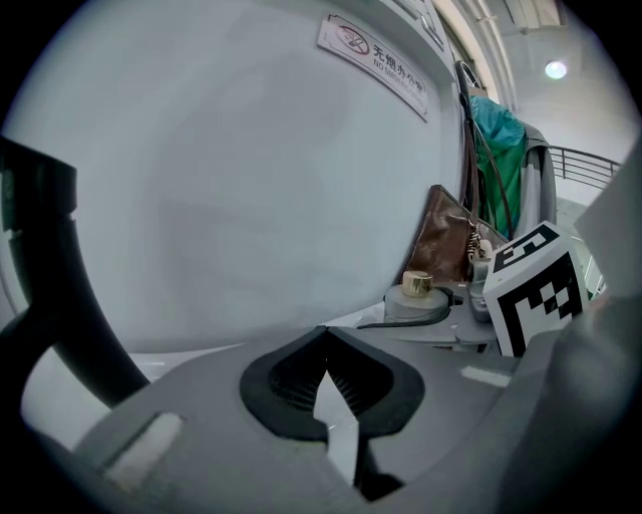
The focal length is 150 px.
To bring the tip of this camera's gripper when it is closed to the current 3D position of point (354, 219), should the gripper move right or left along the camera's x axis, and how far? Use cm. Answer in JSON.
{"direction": "right", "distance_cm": 3.3}

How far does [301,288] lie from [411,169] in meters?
0.262

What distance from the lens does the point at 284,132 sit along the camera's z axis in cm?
11.9

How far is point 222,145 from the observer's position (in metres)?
0.098

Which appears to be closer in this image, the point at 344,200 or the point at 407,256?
the point at 344,200

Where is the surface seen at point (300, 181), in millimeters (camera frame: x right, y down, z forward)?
(-22, -74, 142)

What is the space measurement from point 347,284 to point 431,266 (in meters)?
0.168

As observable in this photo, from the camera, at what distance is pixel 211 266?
4.82 inches

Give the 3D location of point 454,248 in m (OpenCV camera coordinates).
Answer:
(0.245, -0.013, 0.228)

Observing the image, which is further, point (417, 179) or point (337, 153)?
point (417, 179)

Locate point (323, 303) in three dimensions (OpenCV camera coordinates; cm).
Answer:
(0.1, 6.7, 20.3)

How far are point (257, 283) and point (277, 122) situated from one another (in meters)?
0.161

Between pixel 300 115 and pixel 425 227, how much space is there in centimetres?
27.2

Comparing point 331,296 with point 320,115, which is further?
point 331,296

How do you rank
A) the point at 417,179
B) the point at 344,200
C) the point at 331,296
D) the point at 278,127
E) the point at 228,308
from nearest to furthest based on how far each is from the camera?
the point at 278,127, the point at 228,308, the point at 344,200, the point at 331,296, the point at 417,179

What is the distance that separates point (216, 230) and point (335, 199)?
0.417ft

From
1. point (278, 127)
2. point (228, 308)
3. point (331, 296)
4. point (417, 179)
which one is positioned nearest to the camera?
point (278, 127)

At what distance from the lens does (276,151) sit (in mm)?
122

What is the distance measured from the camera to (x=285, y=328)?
0.183m

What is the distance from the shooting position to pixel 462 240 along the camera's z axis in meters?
0.224

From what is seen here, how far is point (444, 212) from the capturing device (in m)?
0.243

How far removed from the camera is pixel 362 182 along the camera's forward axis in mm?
179

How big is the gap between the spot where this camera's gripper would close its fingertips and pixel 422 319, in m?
0.084

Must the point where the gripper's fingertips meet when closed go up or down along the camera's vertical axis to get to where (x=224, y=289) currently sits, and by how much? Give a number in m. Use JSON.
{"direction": "up", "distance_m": 0.019}

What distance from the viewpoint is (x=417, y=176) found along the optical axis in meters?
0.230

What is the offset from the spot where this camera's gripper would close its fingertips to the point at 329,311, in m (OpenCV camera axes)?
(0.002, 0.029, 0.103)

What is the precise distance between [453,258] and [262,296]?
31.7cm
